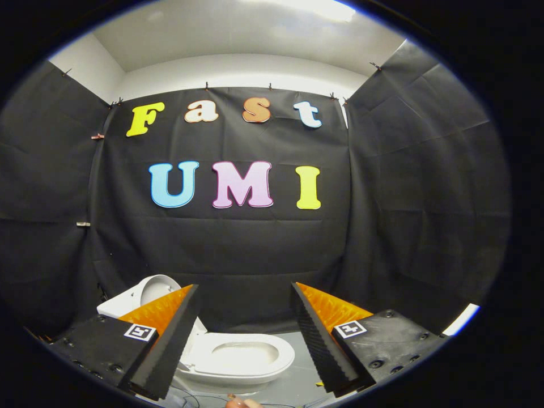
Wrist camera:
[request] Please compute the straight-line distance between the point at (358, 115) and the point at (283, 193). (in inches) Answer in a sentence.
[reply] Going straight from the point at (358, 115) to the point at (283, 193) covers 40.7 inches.
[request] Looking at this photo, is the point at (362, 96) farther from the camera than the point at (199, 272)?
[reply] Yes
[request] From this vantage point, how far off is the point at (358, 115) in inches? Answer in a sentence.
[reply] In this image, the depth of the point at (358, 115) is roughly 49.9 inches.
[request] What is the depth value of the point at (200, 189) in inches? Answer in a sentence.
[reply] The point at (200, 189) appears at a camera distance of 40.6 inches.
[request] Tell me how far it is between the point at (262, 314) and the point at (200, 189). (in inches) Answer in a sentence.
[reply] The actual distance between the point at (262, 314) and the point at (200, 189) is close to 39.3 inches.
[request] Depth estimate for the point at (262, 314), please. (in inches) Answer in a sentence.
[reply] The photo places the point at (262, 314) at a depth of 39.6 inches.
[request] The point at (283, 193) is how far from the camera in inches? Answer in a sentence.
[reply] The camera sees the point at (283, 193) at a depth of 44.6 inches.
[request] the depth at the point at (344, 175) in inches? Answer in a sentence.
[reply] The point at (344, 175) lies at roughly 49.5 inches from the camera.
